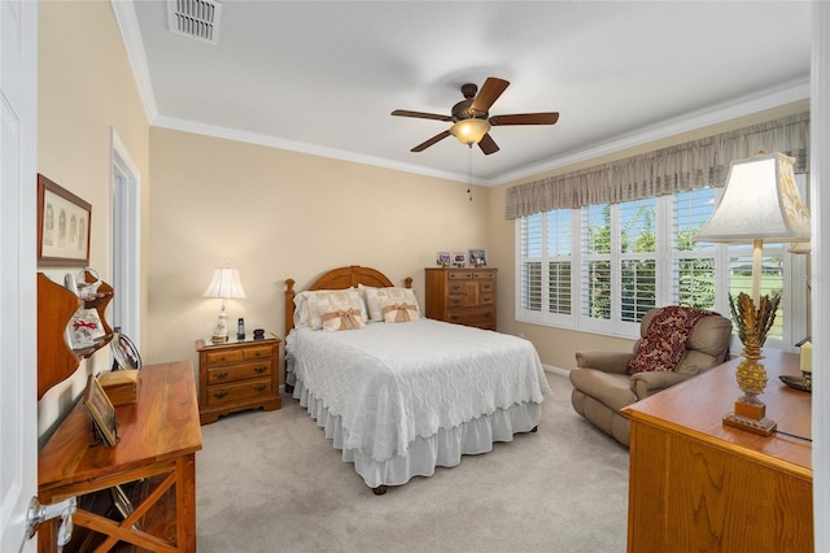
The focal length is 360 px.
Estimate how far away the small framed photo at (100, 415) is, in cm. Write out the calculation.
Endpoints: (87, 378), (116, 444)
Actual span ≈ 23.1 cm
Span in the image = √((116 − 87)² + (444 − 378)²) = 72 px
Depth = focal length × actual span ÷ span in the image = 360 × 23.1 ÷ 72 = 115.5 cm
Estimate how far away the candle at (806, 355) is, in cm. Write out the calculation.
Endpoints: (806, 341), (806, 373)
Actual span ≈ 12.8 cm
Span in the image = 373 − 341 = 32 px
Depth = focal length × actual span ÷ span in the image = 360 × 12.8 ÷ 32 = 144.0 cm
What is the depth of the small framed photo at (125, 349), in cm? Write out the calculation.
Endpoints: (118, 330), (118, 369)
Actual span ≈ 20.4 cm
Span in the image = 369 − 330 = 39 px
Depth = focal length × actual span ÷ span in the image = 360 × 20.4 ÷ 39 = 188.3 cm
